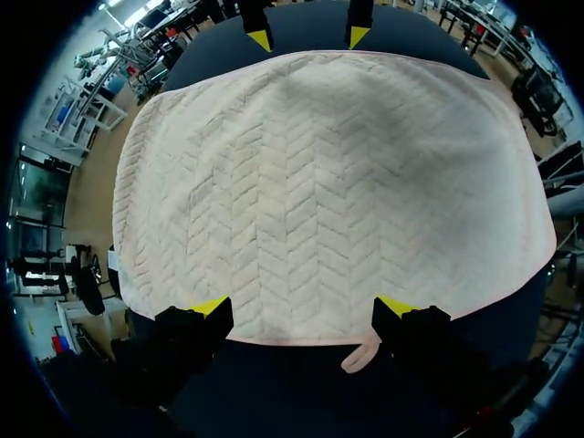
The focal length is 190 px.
camera depth of point (464, 196): 137 millimeters
point (431, 276) observed depth: 136 millimeters
measured depth of point (280, 174): 161 millimeters
